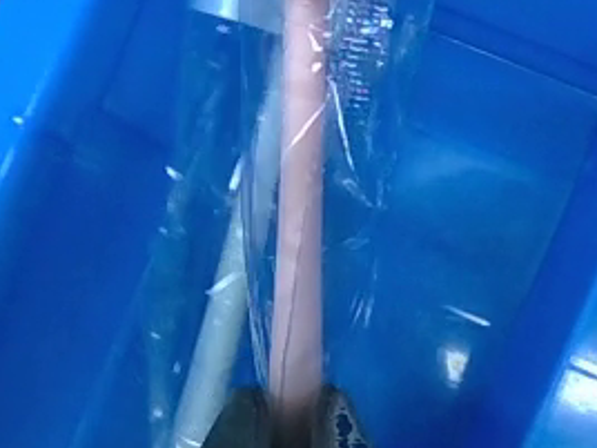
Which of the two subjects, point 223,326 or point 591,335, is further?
point 591,335

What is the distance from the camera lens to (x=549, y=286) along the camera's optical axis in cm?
16.9

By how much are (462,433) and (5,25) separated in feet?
0.402

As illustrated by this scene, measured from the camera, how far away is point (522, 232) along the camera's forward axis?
0.190m

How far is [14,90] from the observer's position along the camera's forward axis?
0.389ft

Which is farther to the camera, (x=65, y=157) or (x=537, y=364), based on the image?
(x=537, y=364)

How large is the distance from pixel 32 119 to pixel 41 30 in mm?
12

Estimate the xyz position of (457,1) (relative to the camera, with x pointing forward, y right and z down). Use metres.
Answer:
(0.174, 0.031, -0.043)

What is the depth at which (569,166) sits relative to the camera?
191mm

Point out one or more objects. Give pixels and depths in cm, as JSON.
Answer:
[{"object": "wrapped toothbrush", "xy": [306, 201], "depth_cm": 12.4}]

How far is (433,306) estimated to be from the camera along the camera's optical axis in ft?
0.622

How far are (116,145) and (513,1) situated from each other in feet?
0.257

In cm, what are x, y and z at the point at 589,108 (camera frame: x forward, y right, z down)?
(19.0, 6.2, -2.5)

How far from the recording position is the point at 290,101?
0.121 metres

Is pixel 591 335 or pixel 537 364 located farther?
pixel 591 335

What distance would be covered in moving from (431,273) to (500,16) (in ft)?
0.179

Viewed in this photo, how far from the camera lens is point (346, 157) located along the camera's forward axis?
0.424 feet

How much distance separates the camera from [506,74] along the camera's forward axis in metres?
0.192
